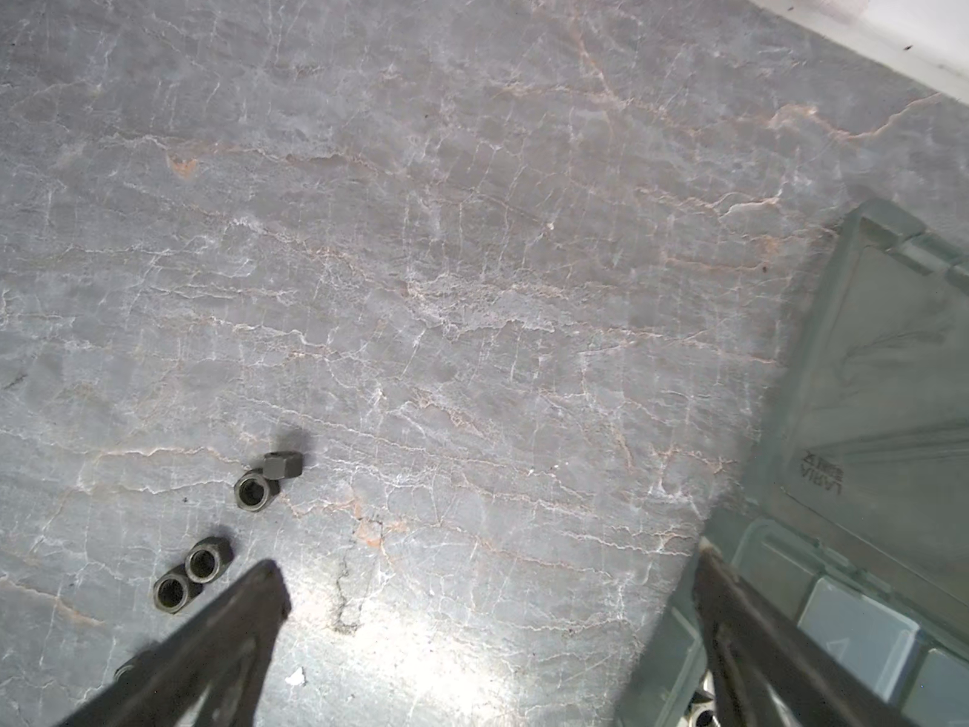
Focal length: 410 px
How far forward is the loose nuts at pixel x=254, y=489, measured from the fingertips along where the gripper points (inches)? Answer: approximately 5.0in
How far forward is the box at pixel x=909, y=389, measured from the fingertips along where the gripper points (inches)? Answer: approximately 6.3in
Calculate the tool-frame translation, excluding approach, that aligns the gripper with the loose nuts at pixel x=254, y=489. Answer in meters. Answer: left by 0.143m, down by 0.093m
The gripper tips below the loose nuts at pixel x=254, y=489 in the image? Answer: yep
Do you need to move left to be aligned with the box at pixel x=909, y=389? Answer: nope
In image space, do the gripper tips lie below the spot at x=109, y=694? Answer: nope
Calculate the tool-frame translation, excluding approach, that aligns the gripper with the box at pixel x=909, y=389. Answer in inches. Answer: right by 10.3in, down by 1.8in
